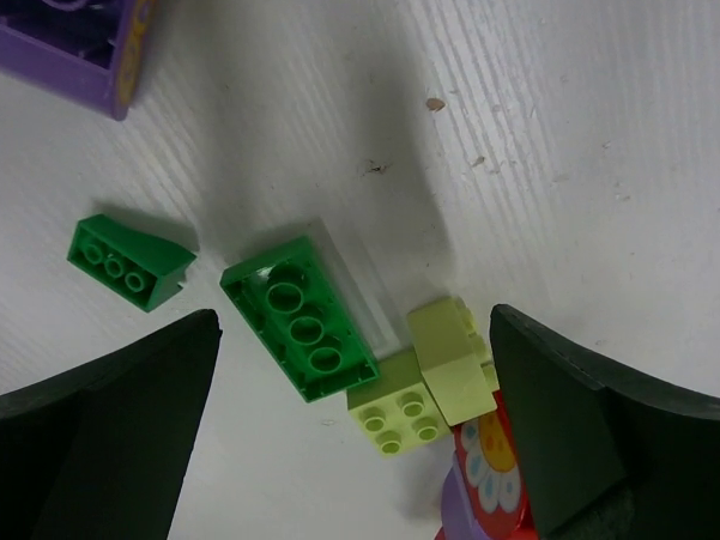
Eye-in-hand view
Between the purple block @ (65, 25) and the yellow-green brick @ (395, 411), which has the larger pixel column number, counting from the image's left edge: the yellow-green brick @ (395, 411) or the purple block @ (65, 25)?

the yellow-green brick

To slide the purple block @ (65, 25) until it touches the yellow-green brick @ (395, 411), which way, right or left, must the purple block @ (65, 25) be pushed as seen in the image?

right

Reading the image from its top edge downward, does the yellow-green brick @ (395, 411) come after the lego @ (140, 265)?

yes

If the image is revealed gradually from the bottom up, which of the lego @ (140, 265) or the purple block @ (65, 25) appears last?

the purple block

